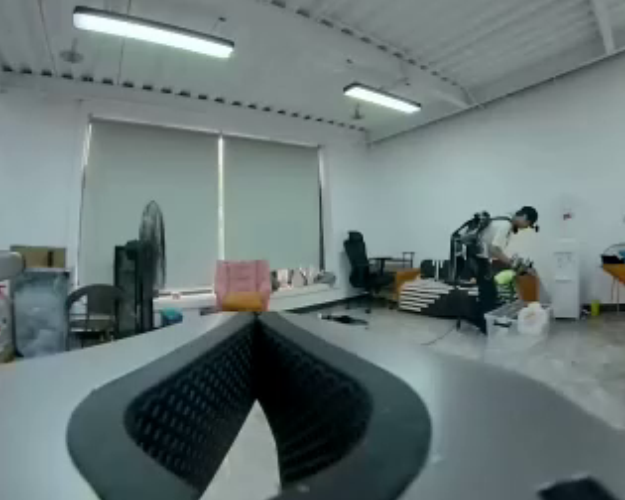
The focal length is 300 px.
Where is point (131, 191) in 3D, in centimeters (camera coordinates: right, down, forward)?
(-207.3, -59.3, 301.7)

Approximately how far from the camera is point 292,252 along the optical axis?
4.369 m

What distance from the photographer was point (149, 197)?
3.150 meters

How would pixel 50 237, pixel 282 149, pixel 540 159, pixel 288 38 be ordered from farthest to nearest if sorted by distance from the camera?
1. pixel 282 149
2. pixel 540 159
3. pixel 50 237
4. pixel 288 38

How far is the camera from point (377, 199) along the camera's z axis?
500.0 centimetres

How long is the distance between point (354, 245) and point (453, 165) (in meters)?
1.814

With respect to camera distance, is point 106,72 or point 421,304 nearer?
point 106,72

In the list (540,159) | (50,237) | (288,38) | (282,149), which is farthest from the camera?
(282,149)

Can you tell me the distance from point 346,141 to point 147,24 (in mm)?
3720

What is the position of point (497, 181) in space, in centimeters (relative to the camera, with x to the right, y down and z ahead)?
(235.2, -74.6, 349.9)

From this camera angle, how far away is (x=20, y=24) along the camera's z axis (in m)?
1.265

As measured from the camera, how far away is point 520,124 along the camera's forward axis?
3138 millimetres

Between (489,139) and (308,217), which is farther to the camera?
(308,217)

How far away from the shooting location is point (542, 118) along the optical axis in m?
2.928

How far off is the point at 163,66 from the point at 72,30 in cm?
95.4

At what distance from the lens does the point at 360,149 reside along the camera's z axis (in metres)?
4.854

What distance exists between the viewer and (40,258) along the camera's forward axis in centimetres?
222.8

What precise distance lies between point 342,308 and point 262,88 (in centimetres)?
315.4

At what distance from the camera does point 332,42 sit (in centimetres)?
205.2

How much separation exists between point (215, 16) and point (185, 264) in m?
2.750

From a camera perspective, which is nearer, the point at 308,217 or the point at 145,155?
the point at 145,155

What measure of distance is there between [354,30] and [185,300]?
10.789ft

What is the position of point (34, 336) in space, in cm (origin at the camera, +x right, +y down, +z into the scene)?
(-229.6, 90.8, 198.2)
